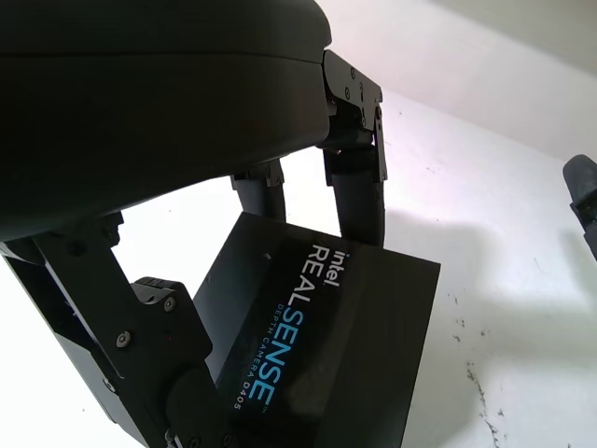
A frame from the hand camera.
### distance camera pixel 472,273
That's 349 mm.

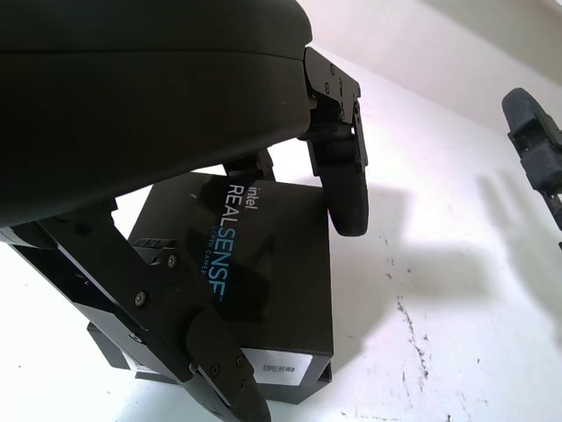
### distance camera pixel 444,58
That's 524 mm.

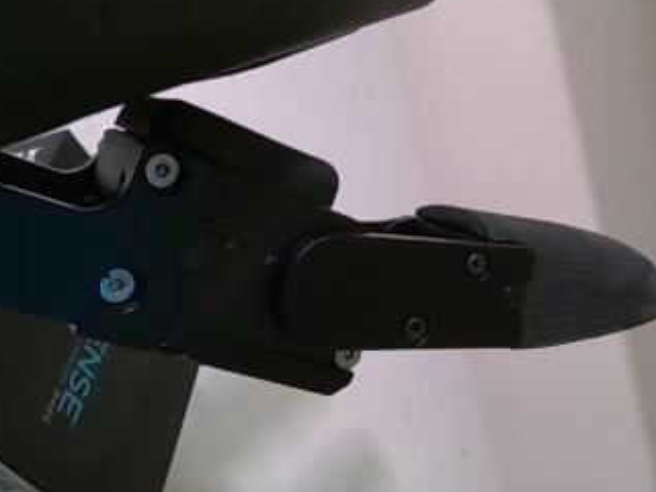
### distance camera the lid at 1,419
That's 180 mm.

